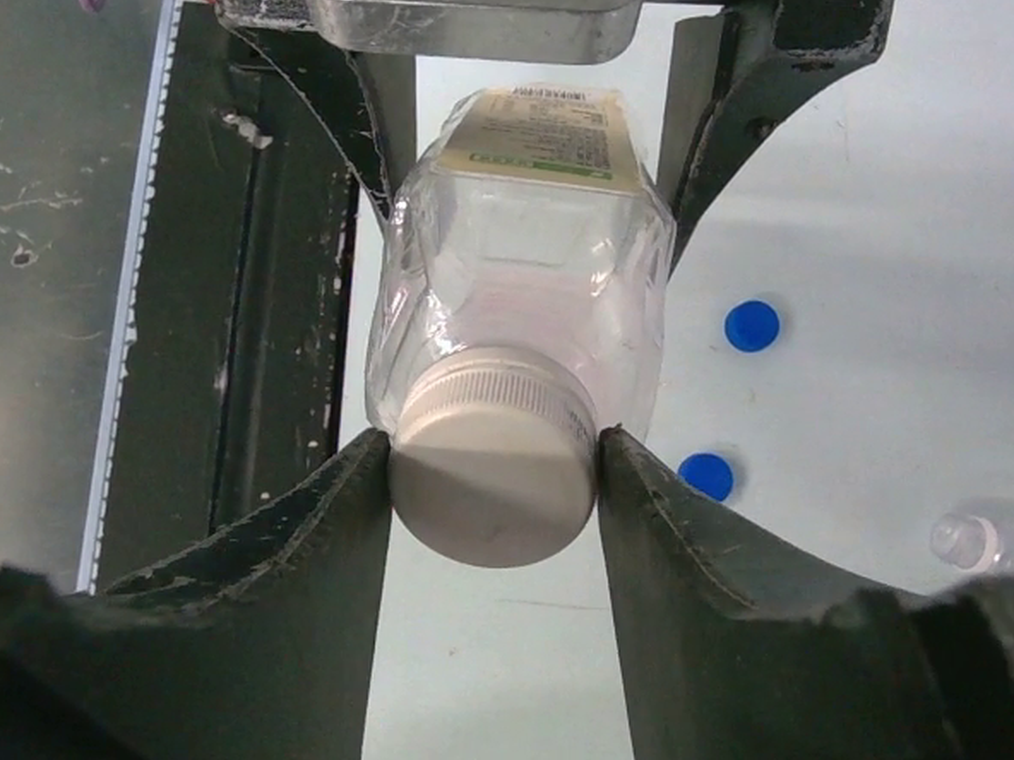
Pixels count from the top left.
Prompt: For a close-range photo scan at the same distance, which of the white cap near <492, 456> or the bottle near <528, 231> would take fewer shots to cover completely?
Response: the white cap

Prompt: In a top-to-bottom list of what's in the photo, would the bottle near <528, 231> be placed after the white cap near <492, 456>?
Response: no

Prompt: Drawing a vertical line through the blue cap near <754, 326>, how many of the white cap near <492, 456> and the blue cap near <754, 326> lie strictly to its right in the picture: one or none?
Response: none

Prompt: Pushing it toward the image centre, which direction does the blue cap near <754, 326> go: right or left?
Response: left

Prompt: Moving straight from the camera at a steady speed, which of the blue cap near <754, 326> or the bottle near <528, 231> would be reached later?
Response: the blue cap

